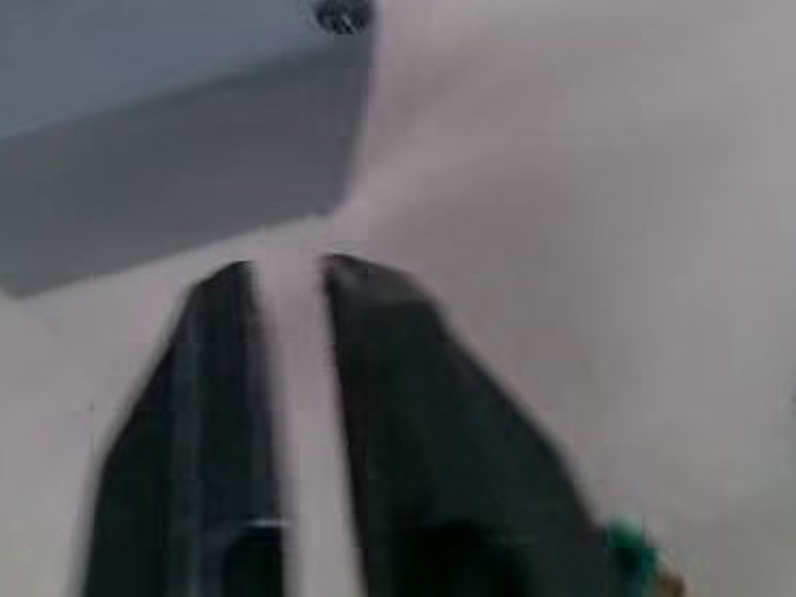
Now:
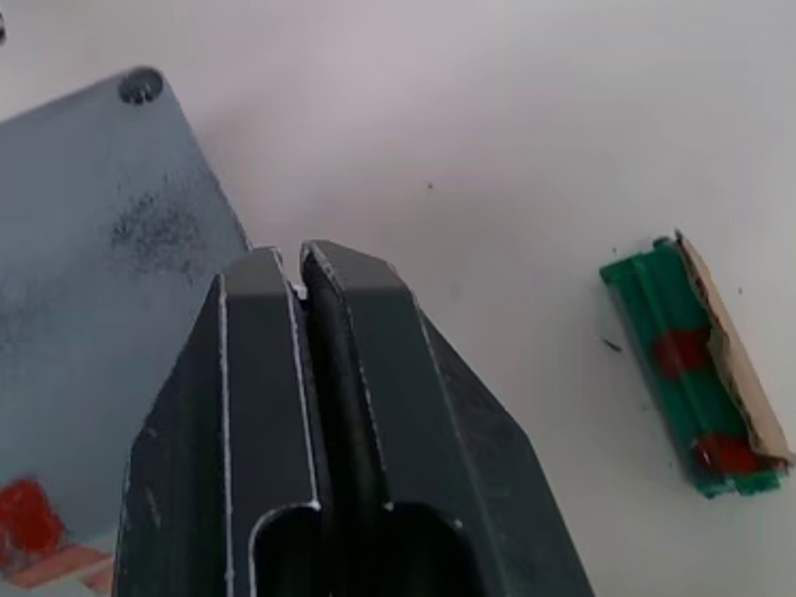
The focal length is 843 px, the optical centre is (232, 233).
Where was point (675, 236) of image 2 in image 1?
moved
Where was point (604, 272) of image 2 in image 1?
moved
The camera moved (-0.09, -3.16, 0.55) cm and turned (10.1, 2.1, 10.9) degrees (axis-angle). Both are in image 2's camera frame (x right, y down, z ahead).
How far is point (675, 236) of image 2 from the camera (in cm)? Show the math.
Same point in image 1: it moved, so can't triangulate
Depth by eye: about 17.8 cm
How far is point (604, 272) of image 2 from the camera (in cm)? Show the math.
Same point in image 1: it moved, so can't triangulate
Depth by eye: about 17.7 cm
